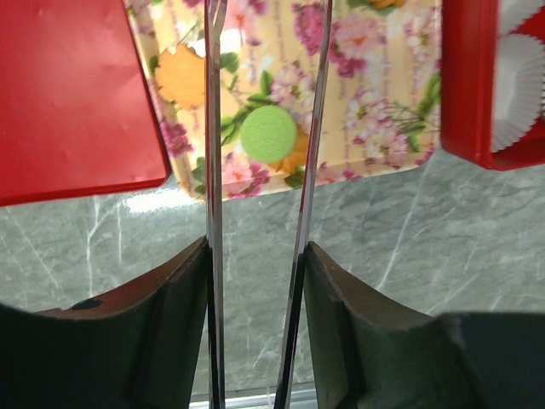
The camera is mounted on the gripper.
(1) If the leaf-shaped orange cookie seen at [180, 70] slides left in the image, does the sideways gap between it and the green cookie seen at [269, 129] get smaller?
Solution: No.
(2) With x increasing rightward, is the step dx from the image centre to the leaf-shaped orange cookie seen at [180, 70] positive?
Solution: No.
